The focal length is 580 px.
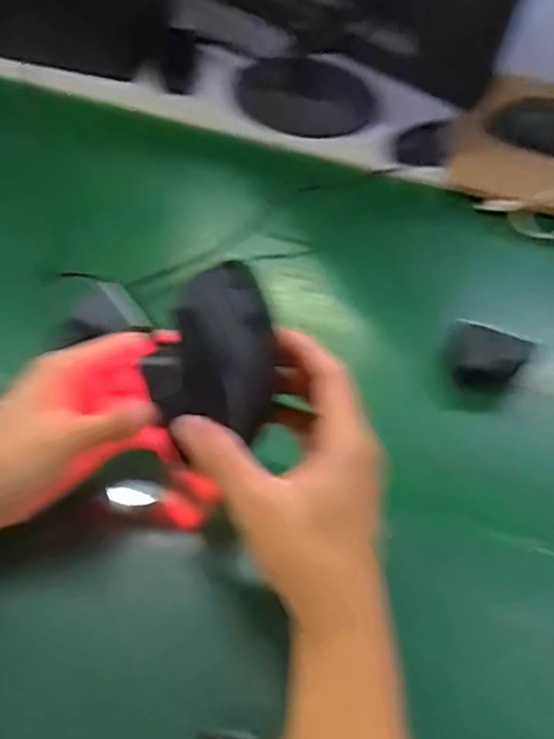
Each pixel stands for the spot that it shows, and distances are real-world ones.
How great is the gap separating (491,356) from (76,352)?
31.2 centimetres

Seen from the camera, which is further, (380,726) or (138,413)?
(138,413)

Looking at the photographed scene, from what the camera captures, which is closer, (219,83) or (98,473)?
(98,473)

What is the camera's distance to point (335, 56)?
628 mm

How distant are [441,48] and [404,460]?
44.0cm

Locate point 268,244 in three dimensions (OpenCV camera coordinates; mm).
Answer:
(-9, -123, 569)

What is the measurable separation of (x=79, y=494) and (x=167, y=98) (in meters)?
0.520

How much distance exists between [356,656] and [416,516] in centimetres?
26.4

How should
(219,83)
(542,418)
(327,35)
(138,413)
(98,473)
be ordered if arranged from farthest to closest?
(219,83), (327,35), (542,418), (98,473), (138,413)

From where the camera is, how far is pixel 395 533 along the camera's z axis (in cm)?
52.2

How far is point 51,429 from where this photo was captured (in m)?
0.323

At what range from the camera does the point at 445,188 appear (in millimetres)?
617

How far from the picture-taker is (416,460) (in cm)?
51.9

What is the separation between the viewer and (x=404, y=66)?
637mm

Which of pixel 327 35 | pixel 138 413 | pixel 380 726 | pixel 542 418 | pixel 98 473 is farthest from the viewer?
pixel 327 35

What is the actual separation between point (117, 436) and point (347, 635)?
161mm

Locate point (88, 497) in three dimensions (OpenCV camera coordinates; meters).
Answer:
(-0.128, 0.087, 0.393)

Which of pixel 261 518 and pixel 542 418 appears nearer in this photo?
pixel 261 518

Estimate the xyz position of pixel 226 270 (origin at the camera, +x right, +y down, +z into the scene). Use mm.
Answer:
(-25, -49, 288)

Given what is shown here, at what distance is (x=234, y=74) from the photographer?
27.98 inches

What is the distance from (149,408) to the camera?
32.7cm

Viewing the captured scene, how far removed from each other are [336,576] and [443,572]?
27.1cm

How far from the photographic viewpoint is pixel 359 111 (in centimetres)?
69.3
